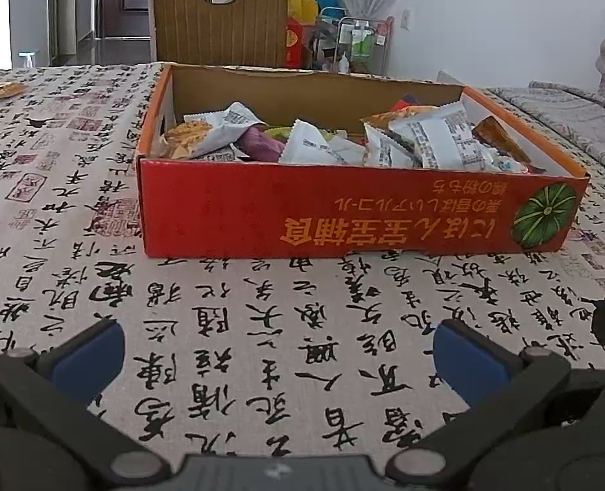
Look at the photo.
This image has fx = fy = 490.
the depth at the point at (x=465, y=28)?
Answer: 145.3 cm.
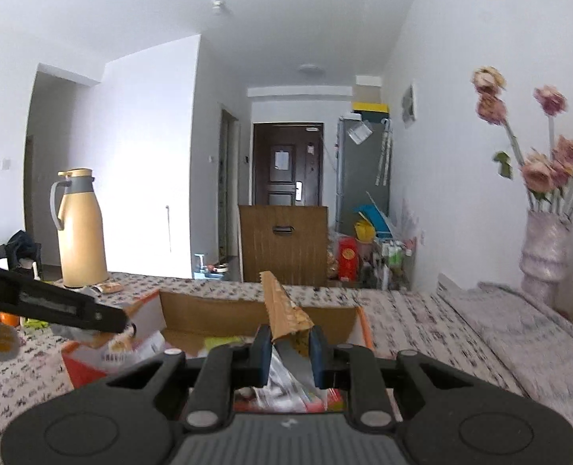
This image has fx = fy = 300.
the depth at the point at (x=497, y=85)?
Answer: 44.2 cm.
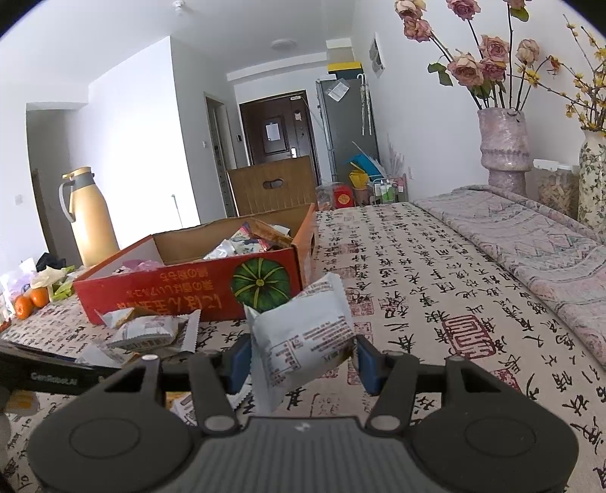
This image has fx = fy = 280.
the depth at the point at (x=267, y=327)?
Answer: 12.5 cm.
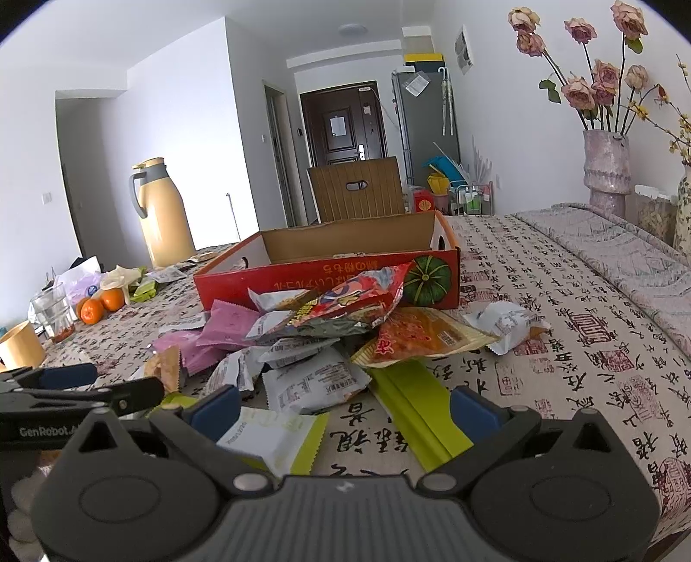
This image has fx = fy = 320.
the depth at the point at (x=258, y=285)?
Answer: 36.7 cm.
